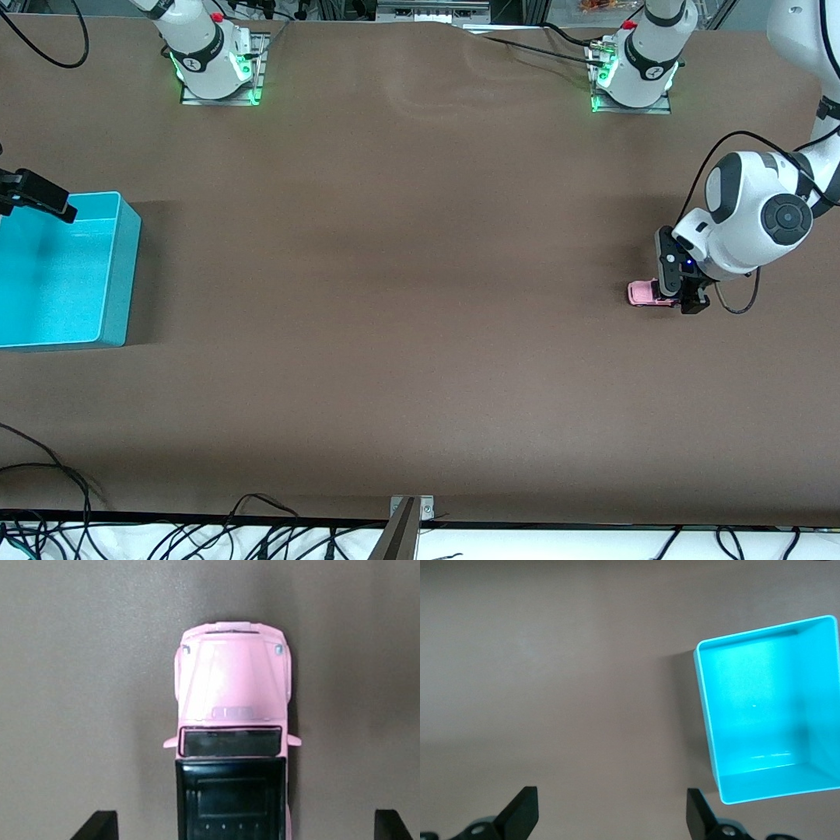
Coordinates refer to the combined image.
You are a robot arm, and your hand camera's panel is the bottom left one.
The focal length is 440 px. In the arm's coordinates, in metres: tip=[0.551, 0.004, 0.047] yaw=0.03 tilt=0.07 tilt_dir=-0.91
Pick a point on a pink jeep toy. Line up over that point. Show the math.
Pink jeep toy: pixel (231, 715)
Where the gripper would land: (247, 817)
Error right in the image ≈ -0.006 m
Error up in the image ≈ 0.035 m
Image right, in the arm's axes = (cos(yaw), sin(yaw)) = (cos(0.03), sin(0.03)) = (1.000, 0.030)
Image up, in the arm's axes = (-sin(yaw), cos(yaw)) = (-0.030, 1.000)
Move = error right * image right + error up * image up = -0.006 * (1.000, 0.030) + 0.035 * (-0.030, 1.000) = (-0.007, 0.035) m
Target = tip + move = (0.551, 0.004) + (-0.007, 0.035) = (0.544, 0.039) m
Length of the move = sqrt((-0.007)^2 + 0.035^2) = 0.036 m
Lined up before the move (within 0.02 m)? 0.036 >= 0.02, so no
